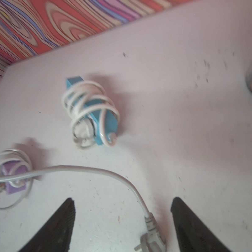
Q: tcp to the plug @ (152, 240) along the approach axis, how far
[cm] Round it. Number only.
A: 4
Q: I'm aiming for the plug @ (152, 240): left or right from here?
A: right
